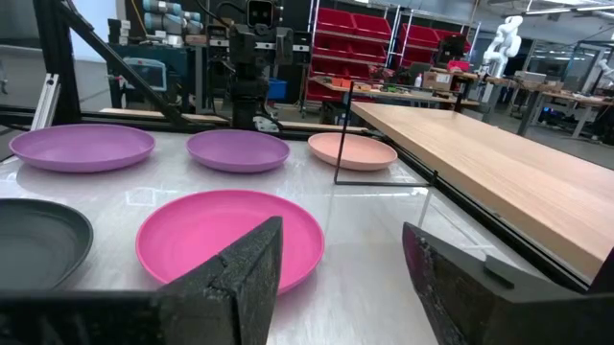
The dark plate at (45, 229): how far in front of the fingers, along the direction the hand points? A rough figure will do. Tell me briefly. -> Approx. 18 centimetres.
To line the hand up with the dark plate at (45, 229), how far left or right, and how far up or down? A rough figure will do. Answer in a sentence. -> Slide 28 centimetres to the left and 11 centimetres down.
